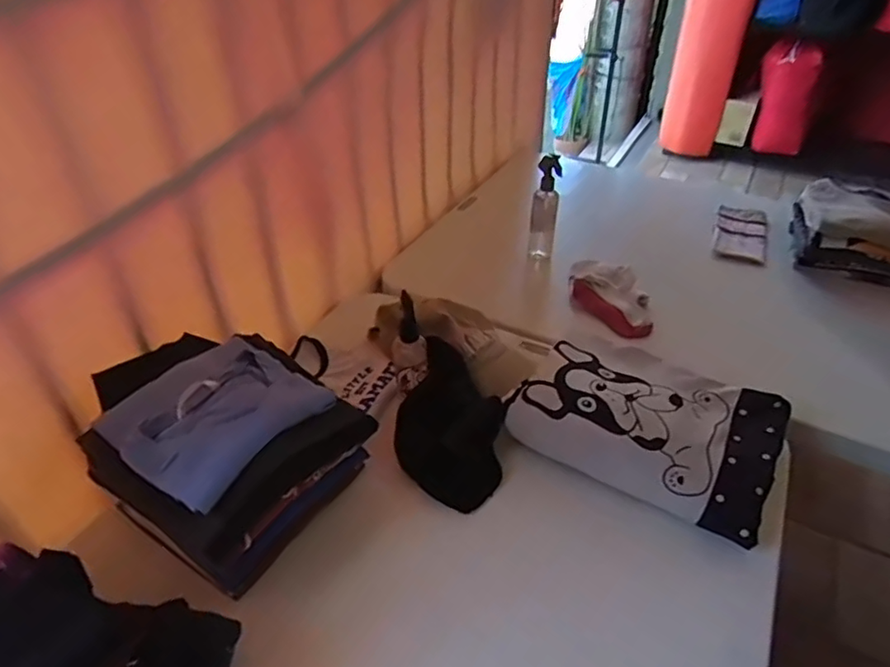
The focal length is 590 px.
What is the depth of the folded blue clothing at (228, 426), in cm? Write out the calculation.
Edge pixels: (141, 477), (278, 359)
Real size ≈ 19.5 cm
Size in pixels = √((278 - 141)² + (477 - 359)²) = 181 px
Distance from the camera = focal length × real size / size in pixels = 590 × 19.5 / 181 = 63.6 cm
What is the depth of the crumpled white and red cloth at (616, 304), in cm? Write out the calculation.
Edge pixels: (570, 268), (653, 325)
Real size ≈ 17.9 cm
Size in pixels = √((653 - 570)² + (325 - 268)²) = 101 px
Distance from the camera = focal length × real size / size in pixels = 590 × 17.9 / 101 = 104.6 cm
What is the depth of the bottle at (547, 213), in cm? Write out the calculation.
Edge pixels: (551, 153), (537, 260)
Real size ≈ 20.9 cm
Size in pixels = √((551 - 537)² + (260 - 153)²) = 108 px
Distance from the camera = focal length × real size / size in pixels = 590 × 20.9 / 108 = 114.2 cm
